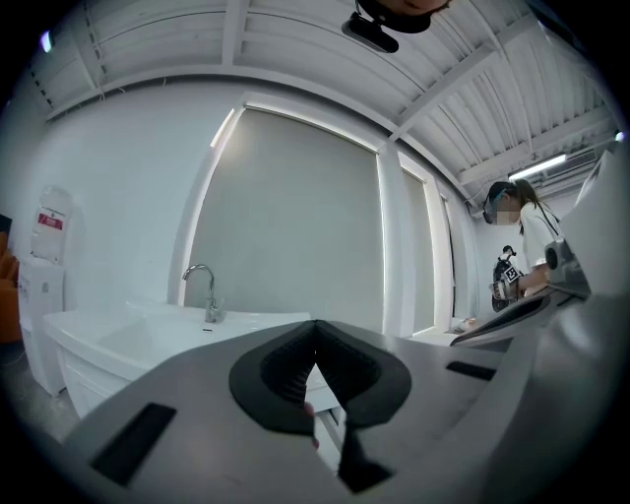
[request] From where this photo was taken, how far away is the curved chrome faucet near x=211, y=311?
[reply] It's about 22.0 inches away.
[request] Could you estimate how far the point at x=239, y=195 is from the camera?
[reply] Close to 35.3 inches.
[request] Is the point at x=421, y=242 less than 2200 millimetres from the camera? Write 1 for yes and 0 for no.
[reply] 1
